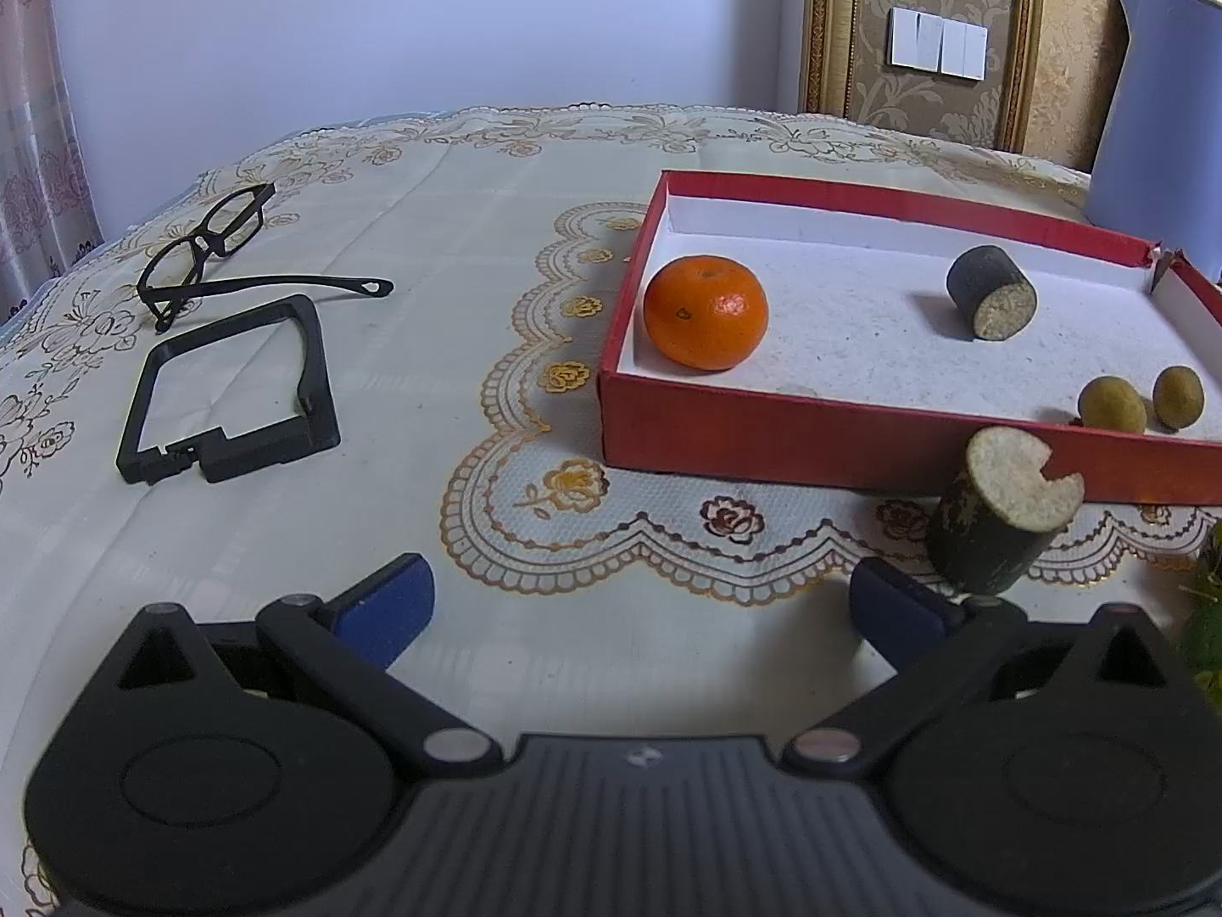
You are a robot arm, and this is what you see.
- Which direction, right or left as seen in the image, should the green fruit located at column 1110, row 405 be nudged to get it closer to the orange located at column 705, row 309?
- Left
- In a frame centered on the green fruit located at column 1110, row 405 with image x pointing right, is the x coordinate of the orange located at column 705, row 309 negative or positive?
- Negative
